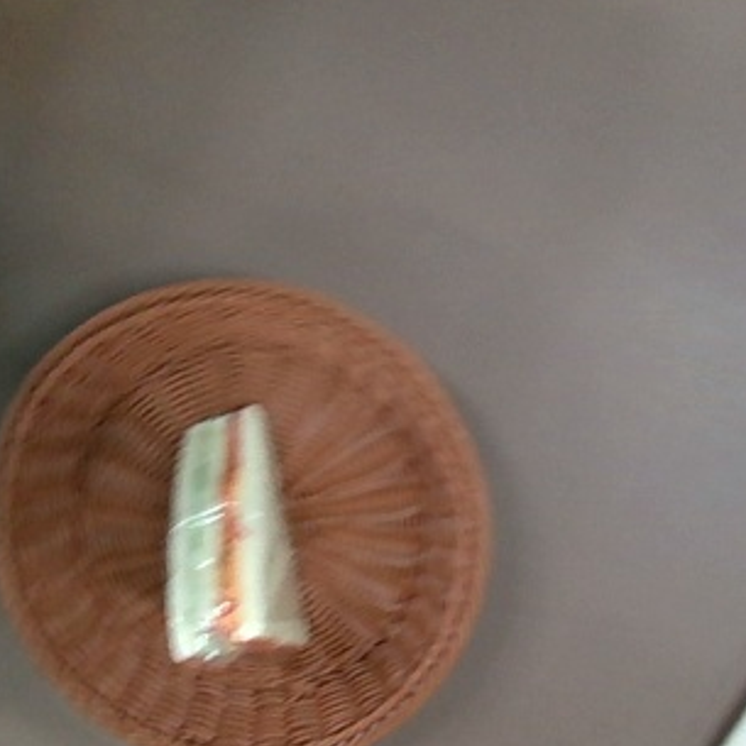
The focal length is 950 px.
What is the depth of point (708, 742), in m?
0.62
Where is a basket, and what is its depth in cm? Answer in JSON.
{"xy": [395, 409], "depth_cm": 56.1}
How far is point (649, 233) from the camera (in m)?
0.56
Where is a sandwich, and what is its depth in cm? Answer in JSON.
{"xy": [233, 536], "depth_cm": 51.3}
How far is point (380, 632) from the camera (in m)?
0.60
